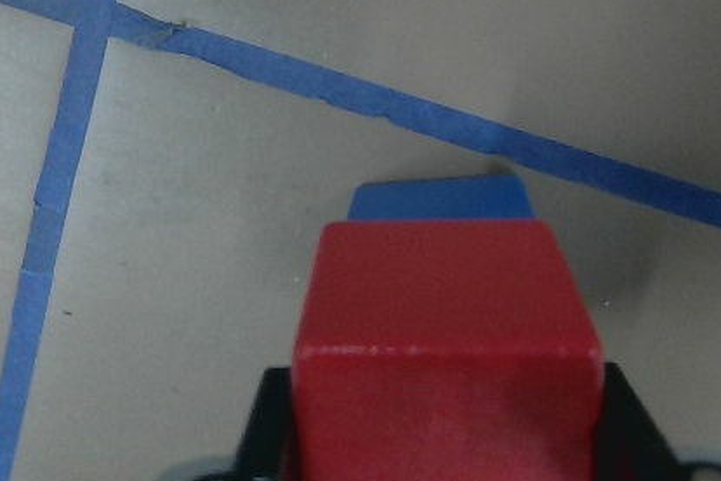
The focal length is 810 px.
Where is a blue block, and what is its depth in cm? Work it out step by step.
Position in the image: (443, 198)
Endpoints: (353, 199), (526, 195)
Size in the image = √((526 − 353)² + (199 − 195)²) = 173 px
Actual size ≈ 4.7 cm
Distance = focal length × actual size / size in the image = 810 × 4.7 / 173 = 22.0 cm
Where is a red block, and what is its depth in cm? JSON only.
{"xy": [447, 346], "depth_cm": 13.0}
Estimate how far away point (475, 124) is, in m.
0.227
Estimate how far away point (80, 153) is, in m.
0.238
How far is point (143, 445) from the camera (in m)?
0.263
